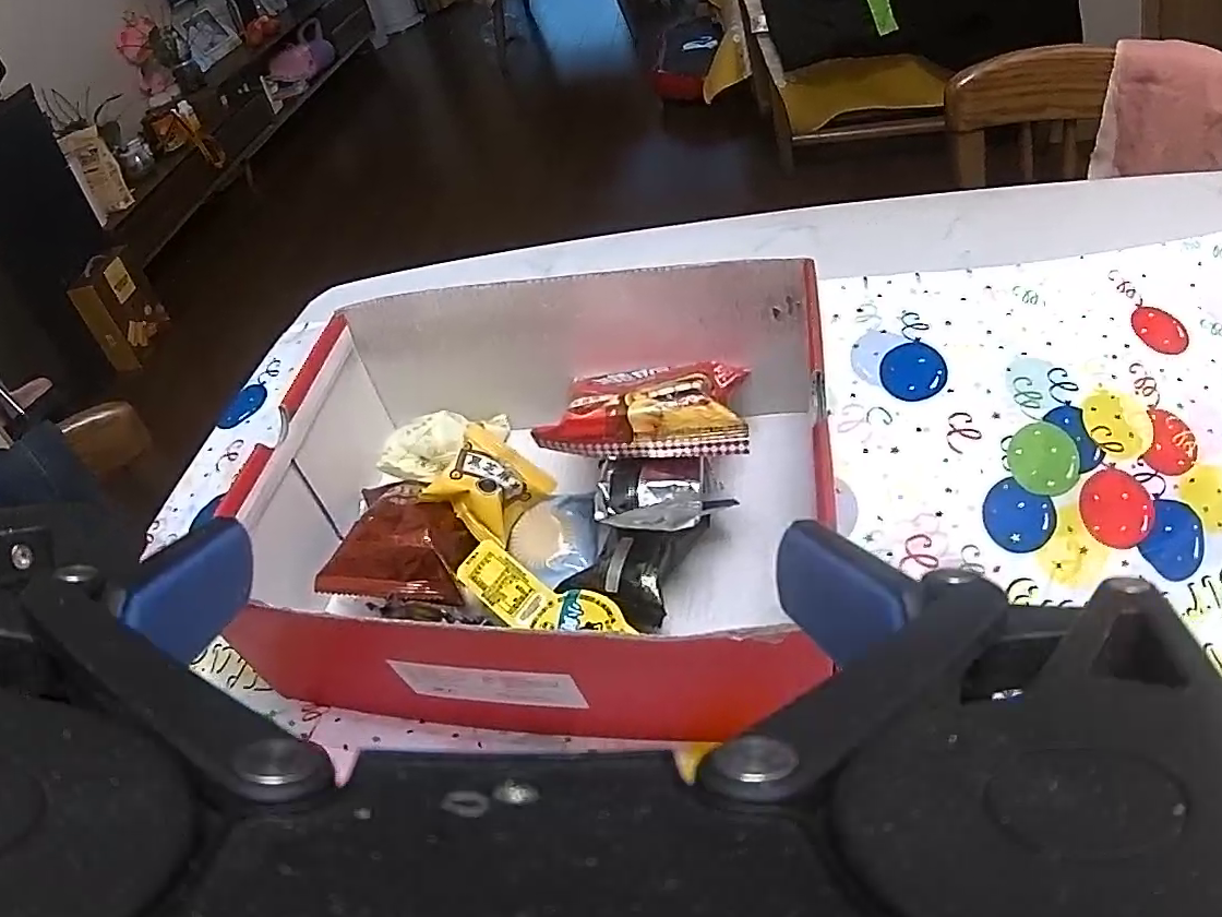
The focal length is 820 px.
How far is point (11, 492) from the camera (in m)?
0.595
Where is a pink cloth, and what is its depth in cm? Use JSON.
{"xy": [1169, 114], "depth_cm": 61.1}
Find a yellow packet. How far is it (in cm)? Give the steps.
Position in the image: (490, 483)
Edge pixels: (464, 523), (515, 451)
Apparent size = sqrt((515 - 464)^2 + (523 - 451)^2) = 88 px
Real size ≈ 4.8 cm
Distance from the camera = focal length * real size / apparent size = 820 * 4.8 / 88 = 44.7 cm
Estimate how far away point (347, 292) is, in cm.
72.7
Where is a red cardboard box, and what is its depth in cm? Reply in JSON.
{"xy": [483, 349], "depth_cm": 48.3}
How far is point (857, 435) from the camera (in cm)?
43.1
